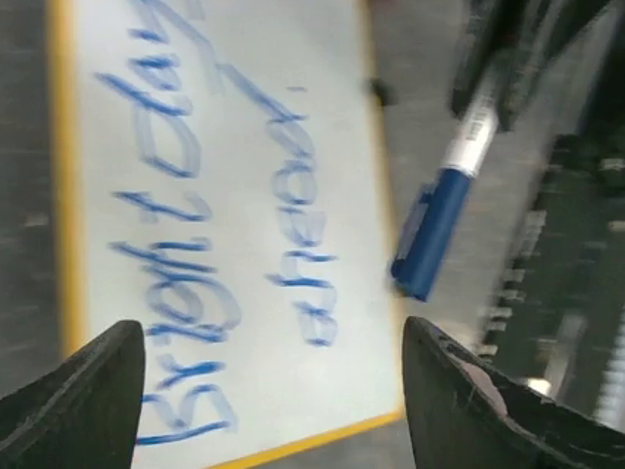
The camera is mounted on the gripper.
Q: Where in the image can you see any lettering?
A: (183, 237)
